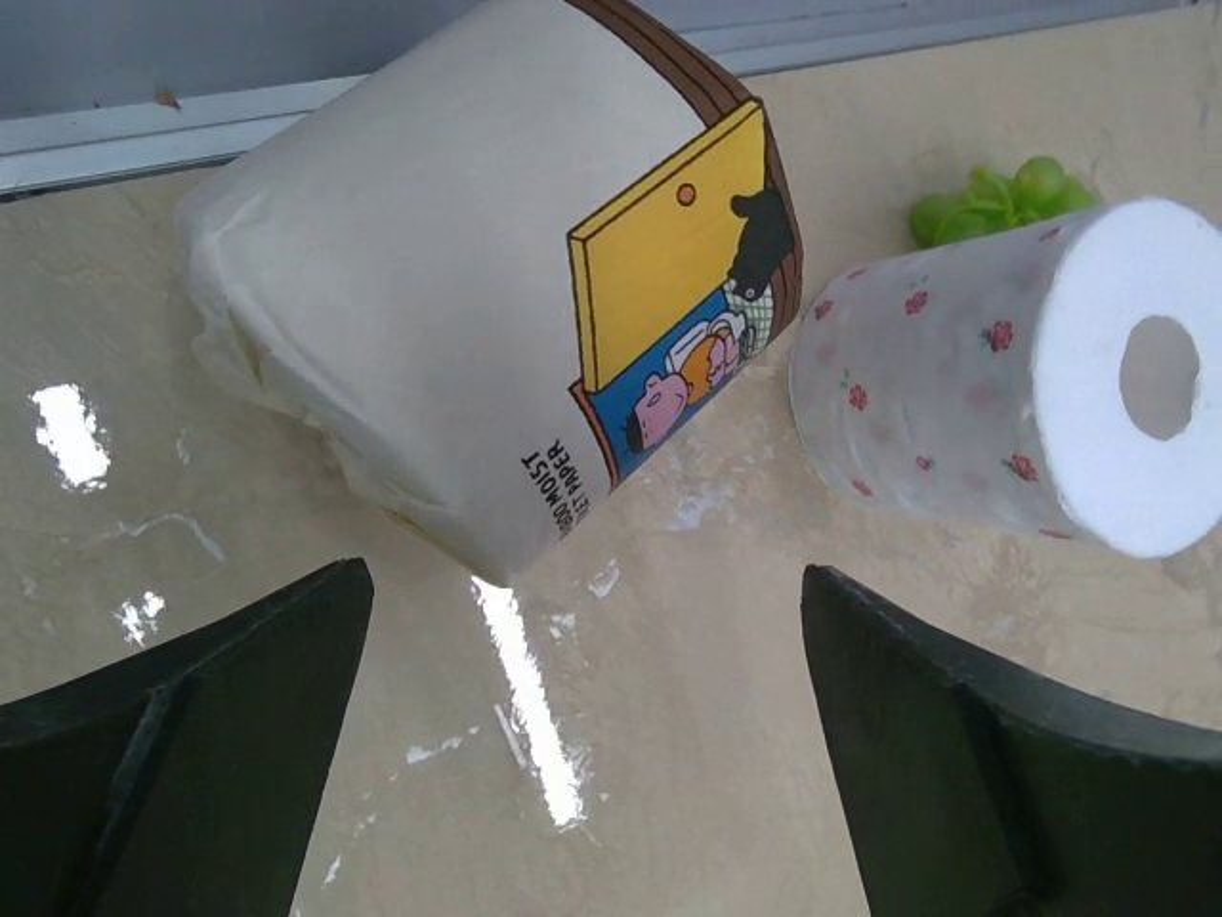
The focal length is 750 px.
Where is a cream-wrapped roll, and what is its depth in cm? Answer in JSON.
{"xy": [442, 287], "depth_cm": 14.1}
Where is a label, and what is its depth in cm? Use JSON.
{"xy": [678, 327], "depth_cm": 16.5}
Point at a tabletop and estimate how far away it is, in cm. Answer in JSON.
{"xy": [650, 763], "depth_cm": 28.8}
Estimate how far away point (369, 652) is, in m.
0.24
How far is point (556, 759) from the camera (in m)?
0.27
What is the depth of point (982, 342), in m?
0.22
